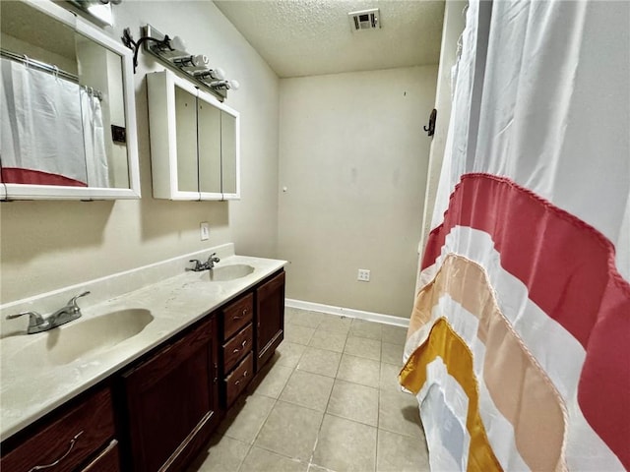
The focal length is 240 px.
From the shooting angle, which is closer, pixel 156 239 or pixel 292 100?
pixel 156 239

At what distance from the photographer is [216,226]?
1.86 meters

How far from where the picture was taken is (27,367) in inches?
29.6

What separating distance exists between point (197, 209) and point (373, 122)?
6.02 feet

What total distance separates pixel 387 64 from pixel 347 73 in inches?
15.0

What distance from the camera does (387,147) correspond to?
2416mm

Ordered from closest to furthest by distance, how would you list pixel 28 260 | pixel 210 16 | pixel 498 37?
pixel 498 37 < pixel 28 260 < pixel 210 16

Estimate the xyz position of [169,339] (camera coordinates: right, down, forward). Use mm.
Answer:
(-541, 387, 912)

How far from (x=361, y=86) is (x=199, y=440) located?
290 cm

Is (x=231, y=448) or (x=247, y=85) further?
(x=247, y=85)

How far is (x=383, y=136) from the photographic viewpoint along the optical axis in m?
2.41

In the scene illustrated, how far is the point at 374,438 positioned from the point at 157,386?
1184 millimetres

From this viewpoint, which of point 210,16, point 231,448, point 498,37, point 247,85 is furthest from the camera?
point 247,85

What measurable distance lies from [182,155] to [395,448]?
2.02 metres

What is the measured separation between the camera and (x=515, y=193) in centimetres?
63

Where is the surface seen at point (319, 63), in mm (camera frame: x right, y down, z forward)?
(42, -1623, 2301)

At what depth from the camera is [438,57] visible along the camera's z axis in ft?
6.98

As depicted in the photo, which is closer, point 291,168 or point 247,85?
point 247,85

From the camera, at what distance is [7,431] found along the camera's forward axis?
50 cm

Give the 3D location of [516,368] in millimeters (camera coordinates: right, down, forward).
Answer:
(484, 319, 589)

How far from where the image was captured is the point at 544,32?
20.8 inches

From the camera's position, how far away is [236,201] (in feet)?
6.82

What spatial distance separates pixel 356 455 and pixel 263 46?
298 centimetres
